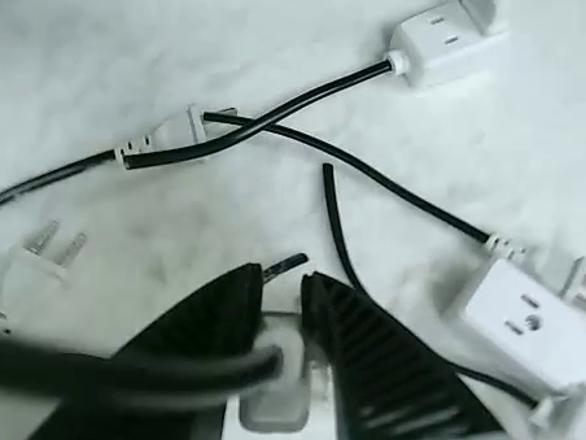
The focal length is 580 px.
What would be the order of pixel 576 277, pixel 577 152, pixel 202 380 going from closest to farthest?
pixel 202 380, pixel 576 277, pixel 577 152

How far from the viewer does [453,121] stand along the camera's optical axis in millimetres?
254

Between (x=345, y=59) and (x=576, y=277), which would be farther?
(x=345, y=59)

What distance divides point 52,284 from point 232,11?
144mm

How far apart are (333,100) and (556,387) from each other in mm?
143

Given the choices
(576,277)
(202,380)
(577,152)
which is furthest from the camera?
(577,152)

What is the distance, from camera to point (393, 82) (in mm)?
260

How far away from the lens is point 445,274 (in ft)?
0.757

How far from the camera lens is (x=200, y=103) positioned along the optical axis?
0.253 m

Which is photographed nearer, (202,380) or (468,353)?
(202,380)

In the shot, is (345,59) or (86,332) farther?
(345,59)

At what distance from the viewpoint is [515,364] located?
0.203m

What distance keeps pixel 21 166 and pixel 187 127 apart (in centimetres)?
6.8

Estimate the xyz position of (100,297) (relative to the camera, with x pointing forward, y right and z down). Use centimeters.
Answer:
(22.3, -7.2, 2.9)

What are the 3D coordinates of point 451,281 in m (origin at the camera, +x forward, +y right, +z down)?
(0.230, 0.063, 0.024)

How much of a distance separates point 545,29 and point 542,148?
0.211 ft

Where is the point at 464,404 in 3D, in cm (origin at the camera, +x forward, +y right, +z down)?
(8.9, 2.6, 2.8)

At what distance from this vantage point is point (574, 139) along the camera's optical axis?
253 mm

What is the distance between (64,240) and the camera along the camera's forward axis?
0.230 m

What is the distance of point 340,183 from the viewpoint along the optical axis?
0.242 metres

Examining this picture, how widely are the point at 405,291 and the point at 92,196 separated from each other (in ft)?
0.425

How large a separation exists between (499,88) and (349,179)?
0.084 metres

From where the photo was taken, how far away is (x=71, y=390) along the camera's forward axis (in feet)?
0.289
